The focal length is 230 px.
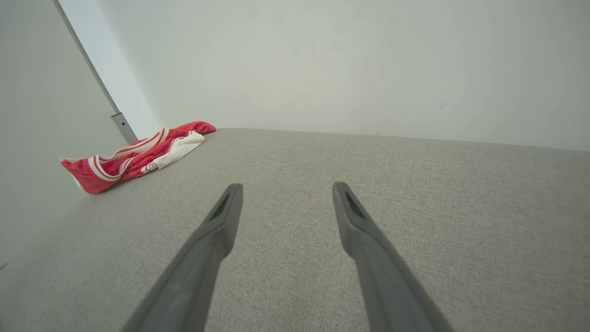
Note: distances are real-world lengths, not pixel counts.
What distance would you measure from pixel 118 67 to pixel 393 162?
3.785 feet

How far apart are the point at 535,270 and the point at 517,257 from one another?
0.013 meters

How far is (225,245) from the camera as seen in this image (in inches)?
3.35

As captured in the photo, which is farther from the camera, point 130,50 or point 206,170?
point 130,50

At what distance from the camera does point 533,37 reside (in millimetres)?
323

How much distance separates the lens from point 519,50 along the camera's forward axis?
1.115 ft

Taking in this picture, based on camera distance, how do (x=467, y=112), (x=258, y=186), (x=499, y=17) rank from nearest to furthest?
(x=258, y=186) → (x=499, y=17) → (x=467, y=112)

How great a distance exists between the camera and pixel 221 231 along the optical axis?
3.24 inches

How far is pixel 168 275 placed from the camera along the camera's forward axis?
6.3 centimetres

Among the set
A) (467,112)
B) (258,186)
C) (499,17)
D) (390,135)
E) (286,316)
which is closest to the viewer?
(286,316)

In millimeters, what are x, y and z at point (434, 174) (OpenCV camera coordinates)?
(153, -8, 247)

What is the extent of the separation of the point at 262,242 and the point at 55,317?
0.231 meters

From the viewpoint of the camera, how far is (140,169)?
1.336 feet

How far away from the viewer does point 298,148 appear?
0.367 m

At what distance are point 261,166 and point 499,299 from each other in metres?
0.286

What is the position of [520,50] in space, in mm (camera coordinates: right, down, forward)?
(357, -210, 339)

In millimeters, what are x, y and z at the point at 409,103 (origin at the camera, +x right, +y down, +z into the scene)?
(236, -162, 465)

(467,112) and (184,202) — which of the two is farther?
(467,112)

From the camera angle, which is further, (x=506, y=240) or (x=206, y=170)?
(x=206, y=170)

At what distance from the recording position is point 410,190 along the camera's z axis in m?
0.232

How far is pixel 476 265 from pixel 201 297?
7.25 inches

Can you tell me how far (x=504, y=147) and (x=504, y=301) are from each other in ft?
0.731

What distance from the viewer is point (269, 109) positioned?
65.8cm
